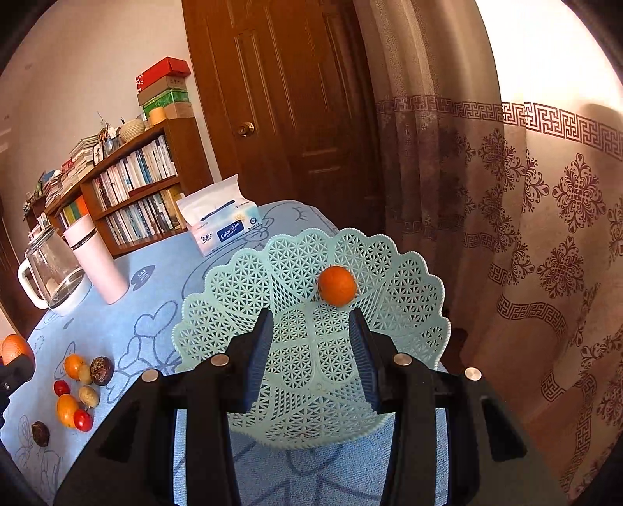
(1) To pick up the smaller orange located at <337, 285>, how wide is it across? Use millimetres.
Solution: 37 millimetres
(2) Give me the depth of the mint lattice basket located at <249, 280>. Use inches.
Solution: 9.4 inches
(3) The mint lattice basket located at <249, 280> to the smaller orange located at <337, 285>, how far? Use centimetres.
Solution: 8.9 centimetres
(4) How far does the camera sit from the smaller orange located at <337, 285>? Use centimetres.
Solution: 21.8 centimetres
